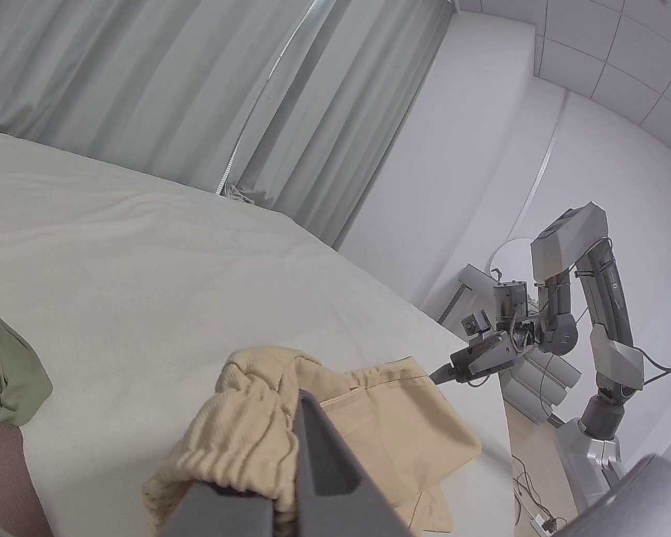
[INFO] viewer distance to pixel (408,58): 1.74m
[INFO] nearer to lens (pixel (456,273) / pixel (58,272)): pixel (58,272)
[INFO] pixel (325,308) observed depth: 0.64m
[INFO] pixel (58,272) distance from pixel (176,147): 0.96m
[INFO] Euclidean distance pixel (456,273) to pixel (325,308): 2.12m
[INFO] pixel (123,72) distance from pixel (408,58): 1.98m
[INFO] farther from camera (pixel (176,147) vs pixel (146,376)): pixel (176,147)
